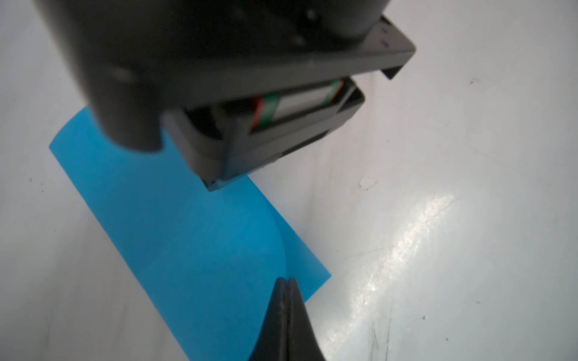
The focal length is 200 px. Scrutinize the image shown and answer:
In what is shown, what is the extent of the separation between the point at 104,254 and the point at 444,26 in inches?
10.80

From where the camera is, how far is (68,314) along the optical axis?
14.0 cm

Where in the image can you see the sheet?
(187, 234)

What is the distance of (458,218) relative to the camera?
0.401ft

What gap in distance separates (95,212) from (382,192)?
0.195 metres

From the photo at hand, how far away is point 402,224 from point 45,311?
0.249 metres

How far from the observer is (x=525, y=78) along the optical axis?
0.415 ft

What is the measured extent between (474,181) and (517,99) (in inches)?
2.20

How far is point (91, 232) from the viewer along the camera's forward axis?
5.69 inches

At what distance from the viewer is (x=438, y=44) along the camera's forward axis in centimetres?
13.4

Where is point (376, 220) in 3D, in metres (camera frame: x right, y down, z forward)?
(0.057, 0.027, 0.126)

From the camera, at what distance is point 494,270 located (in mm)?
118

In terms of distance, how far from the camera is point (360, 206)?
0.420ft

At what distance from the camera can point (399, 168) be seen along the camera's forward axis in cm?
12.8

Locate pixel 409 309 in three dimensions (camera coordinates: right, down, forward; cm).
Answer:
(7.3, 7.4, 12.0)
